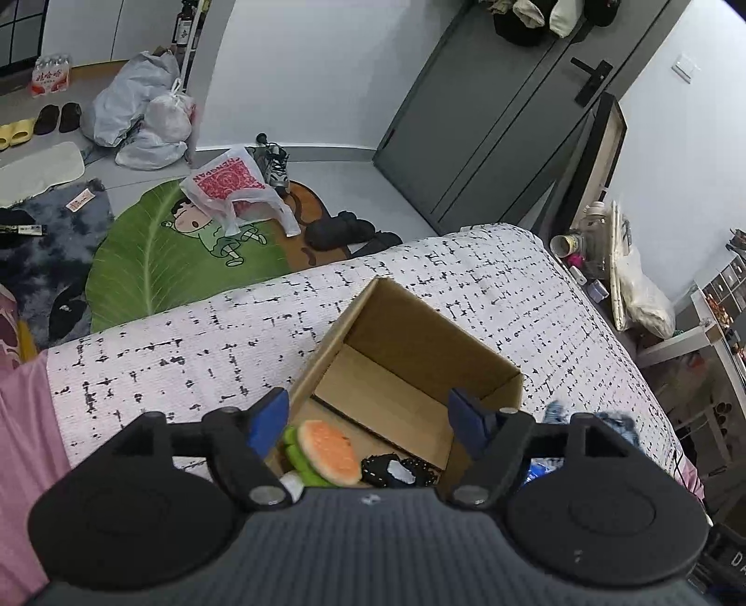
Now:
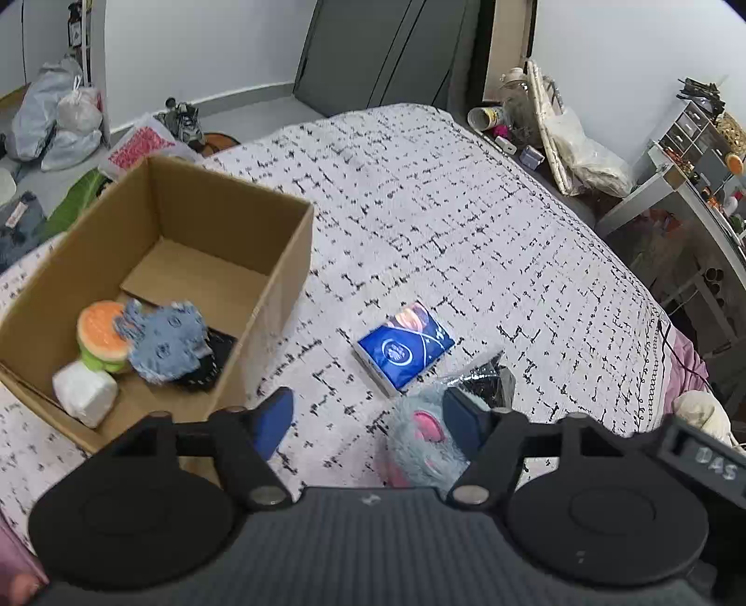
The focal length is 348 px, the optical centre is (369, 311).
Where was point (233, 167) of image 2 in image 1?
[400, 279]
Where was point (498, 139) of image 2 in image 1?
[572, 268]
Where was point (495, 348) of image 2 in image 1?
hidden
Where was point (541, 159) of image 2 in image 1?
[606, 294]
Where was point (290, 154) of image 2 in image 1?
[443, 275]
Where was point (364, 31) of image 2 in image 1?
[459, 120]
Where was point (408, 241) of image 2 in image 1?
[532, 382]
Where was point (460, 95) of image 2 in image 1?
[551, 220]
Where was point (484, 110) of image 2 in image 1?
[565, 238]
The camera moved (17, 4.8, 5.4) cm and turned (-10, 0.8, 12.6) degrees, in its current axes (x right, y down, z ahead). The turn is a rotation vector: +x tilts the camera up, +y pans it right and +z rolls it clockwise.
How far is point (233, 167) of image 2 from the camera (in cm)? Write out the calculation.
In image 1: (400, 279)
Lens distortion: too large to triangulate
Depth ≈ 35.2 cm
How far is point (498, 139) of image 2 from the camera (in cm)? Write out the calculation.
In image 1: (572, 268)
Lens distortion: too large to triangulate
Depth ≈ 72.0 cm
